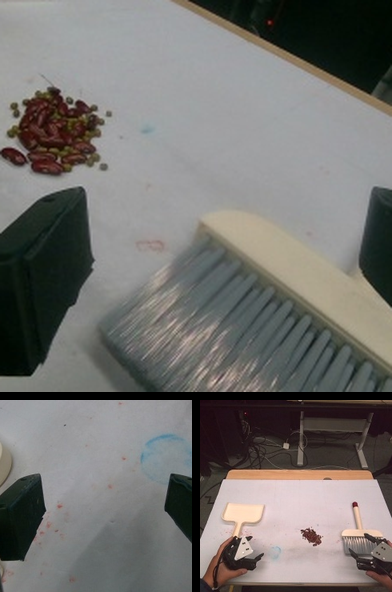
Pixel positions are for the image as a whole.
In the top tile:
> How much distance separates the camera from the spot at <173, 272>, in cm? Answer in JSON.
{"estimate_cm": 17.3}
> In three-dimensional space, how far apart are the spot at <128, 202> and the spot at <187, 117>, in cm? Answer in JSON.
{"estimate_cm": 11.3}
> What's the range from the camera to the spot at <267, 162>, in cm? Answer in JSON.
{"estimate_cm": 28.1}
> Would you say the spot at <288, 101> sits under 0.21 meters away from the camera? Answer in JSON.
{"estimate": false}
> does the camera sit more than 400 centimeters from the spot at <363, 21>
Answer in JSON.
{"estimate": false}
